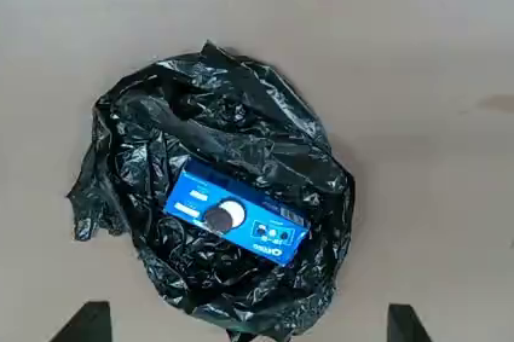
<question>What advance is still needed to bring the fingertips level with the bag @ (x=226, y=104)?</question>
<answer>37.4 cm</answer>
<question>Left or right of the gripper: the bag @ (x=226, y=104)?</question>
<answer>left</answer>
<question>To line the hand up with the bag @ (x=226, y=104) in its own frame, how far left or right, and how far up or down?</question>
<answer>5.3 cm to the left, 6.4 cm up</answer>
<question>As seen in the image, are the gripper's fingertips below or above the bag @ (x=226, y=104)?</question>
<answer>below</answer>
